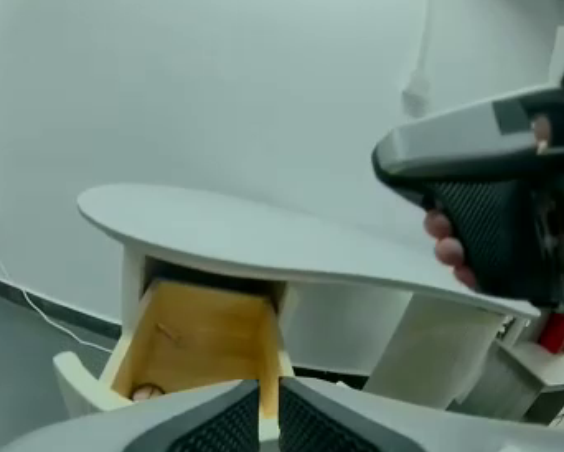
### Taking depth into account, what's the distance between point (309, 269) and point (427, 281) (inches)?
10.7 in or so.

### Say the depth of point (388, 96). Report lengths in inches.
33.2 in from the camera.

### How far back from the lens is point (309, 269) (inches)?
The depth is 12.2 in.

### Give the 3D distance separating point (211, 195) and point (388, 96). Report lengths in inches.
28.3 in

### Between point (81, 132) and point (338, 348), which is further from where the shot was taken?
The farther one is point (338, 348).

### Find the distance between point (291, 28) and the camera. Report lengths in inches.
Its depth is about 30.5 in.

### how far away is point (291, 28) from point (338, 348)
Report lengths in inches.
I'd say 51.1 in.

